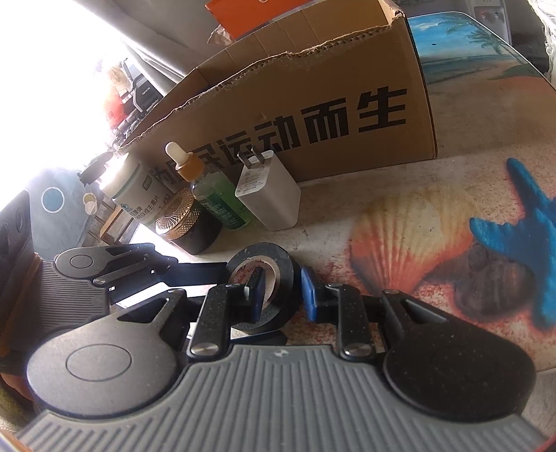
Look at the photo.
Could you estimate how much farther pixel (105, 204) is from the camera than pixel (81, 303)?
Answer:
About 188.9 centimeters
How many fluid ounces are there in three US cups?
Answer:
Three US cups is 24 US fluid ounces.
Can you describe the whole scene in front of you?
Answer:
Your black gripper reaches in from the bottom and left, with its fingers around a dark ring-shaped object on a surface with a colourful, painted-looking pattern. Behind it are a white plug-like block, a small green bottle with an orange tip and a white cylindrical container, next to a brown cardboard box with dark printing. The background at the upper left is bright and washed out.
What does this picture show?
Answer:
It shows your black gripper at a small dark round object on a colourfully patterned surface, with a cardboard box and a few small items behind it.
